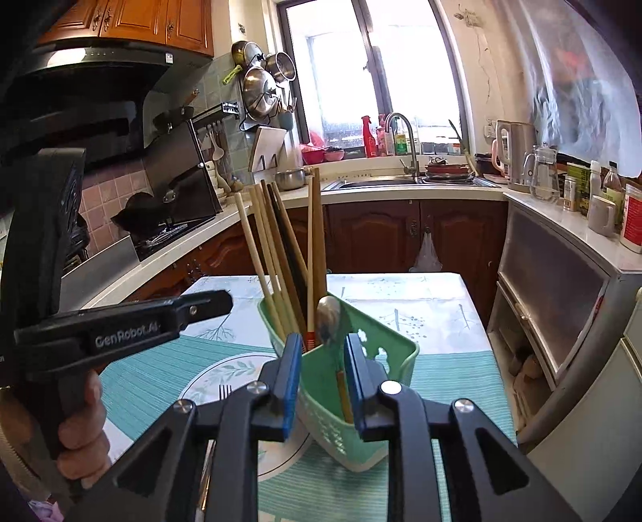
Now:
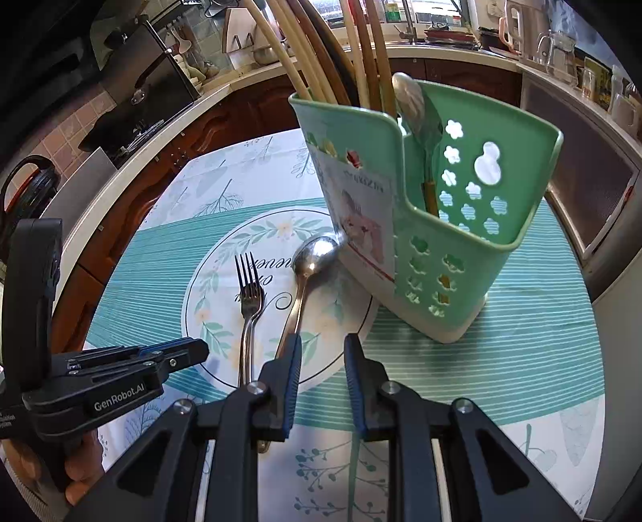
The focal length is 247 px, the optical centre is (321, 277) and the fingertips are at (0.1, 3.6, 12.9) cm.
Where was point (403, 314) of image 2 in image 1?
[326, 448]
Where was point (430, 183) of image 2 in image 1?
[342, 371]
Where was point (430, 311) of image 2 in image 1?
[338, 450]
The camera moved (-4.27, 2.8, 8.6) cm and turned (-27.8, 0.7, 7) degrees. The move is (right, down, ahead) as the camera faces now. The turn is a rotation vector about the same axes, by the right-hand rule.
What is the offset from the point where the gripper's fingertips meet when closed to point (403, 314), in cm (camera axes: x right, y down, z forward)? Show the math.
Same point in image 1: (326, 448)
Lens distortion: significant, but it mostly cancels in the depth
Without the rotation = (326, 448) rotated by (27.8, -0.7, -7) degrees = (333, 306)
Parallax in x = 333 - 403 = -70 px
Pixels from centre = 333 - 321 = 12 px
Depth = (focal length × move right - pixels from centre × move ahead) / parallax = (247 × (-4.27) - 12 × 8.6) / (-70) = (-1054.69 - 103.2) / (-70) = -1157.89 / (-70) = 16.5 cm
Right of the camera ≈ 5.7 cm
Down from the camera ≈ 2.6 cm
From the fingertips = (right, down, depth) - fingertips = (5.7, 2.6, 16.5) - (0.1, 3.6, 12.9) = (5.6, -1.0, 3.6) cm
Would closing now pinch that exact spot? no
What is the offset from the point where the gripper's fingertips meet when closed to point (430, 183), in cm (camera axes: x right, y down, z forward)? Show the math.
Same point in image 1: (342, 371)
Lens distortion: too large to triangulate
Depth ≈ 11.9 cm
Right of the camera ≈ 6.0 cm
Down from the camera ≈ -5.2 cm
From the fingertips = (right, down, depth) - fingertips = (6.0, -5.2, 11.9) - (0.1, 3.6, 12.9) = (5.9, -8.8, -1.0) cm
Would closing now pinch that exact spot? no
